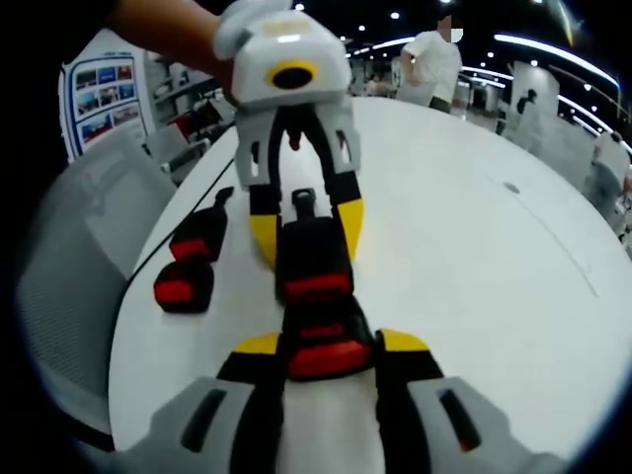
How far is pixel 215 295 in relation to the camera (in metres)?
0.157

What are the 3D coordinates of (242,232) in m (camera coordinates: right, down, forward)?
(-0.088, -0.010, 0.215)

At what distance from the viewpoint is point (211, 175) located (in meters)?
0.357

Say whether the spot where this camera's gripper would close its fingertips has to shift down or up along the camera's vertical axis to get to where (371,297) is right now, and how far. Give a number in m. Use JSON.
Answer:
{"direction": "up", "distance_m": 0.020}

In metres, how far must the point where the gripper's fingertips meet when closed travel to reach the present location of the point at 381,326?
0.037

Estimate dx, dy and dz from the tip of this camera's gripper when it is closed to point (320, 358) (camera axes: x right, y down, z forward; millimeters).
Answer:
(-5, -1, -29)

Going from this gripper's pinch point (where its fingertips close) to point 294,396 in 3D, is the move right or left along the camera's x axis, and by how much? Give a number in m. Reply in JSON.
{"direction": "left", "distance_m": 0.021}

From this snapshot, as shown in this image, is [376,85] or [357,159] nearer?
[357,159]

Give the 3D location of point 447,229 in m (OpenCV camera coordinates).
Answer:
(0.133, -0.013, 0.195)

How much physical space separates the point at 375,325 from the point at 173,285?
0.155 metres

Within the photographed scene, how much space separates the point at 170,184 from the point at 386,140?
479 mm

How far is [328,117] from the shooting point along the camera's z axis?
0.447 feet

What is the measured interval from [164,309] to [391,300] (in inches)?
7.41

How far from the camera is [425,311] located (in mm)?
134

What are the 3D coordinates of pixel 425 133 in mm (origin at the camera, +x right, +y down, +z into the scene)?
(286, -303, 478)

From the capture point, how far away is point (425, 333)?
0.122 meters

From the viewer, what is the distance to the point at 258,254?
190 mm

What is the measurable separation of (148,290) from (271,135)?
20.0 centimetres

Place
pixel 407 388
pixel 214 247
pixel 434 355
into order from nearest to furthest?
1. pixel 407 388
2. pixel 434 355
3. pixel 214 247

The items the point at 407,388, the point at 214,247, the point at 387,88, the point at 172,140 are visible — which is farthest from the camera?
the point at 387,88

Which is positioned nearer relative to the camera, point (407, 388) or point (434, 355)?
point (407, 388)

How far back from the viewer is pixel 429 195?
244 millimetres

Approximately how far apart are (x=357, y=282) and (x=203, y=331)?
0.423ft

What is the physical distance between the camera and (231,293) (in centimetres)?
15.8

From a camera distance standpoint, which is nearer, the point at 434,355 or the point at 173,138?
the point at 434,355

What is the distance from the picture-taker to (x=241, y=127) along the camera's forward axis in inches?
5.16

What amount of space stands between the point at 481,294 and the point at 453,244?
6.1 cm
